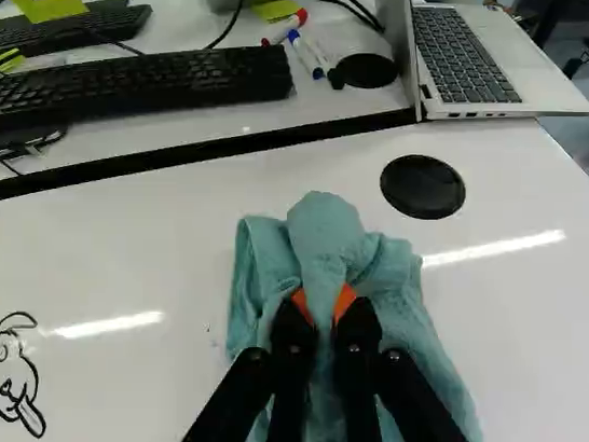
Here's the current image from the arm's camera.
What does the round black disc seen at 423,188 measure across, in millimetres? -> 91 mm
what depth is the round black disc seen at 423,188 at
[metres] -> 0.276 m
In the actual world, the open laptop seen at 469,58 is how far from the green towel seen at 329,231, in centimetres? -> 38.9 cm
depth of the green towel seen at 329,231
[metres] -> 0.169 m
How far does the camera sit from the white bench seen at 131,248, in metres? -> 0.244 m
